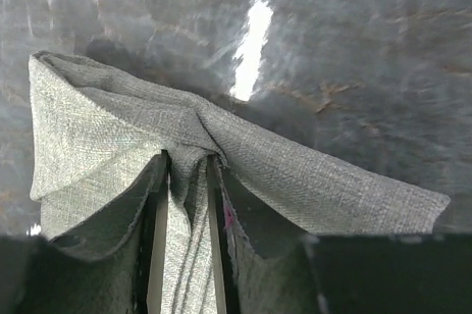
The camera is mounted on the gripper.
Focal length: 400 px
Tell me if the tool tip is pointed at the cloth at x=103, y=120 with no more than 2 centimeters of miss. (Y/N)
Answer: N
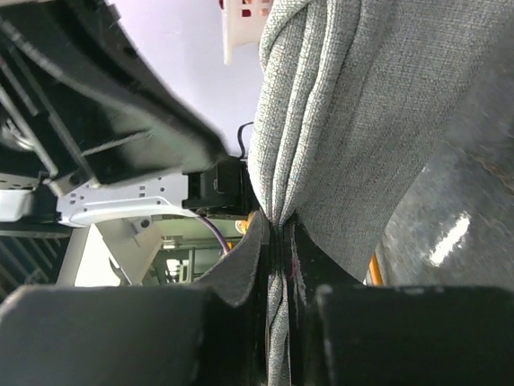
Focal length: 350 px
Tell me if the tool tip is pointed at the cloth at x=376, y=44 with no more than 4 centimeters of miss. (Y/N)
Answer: N
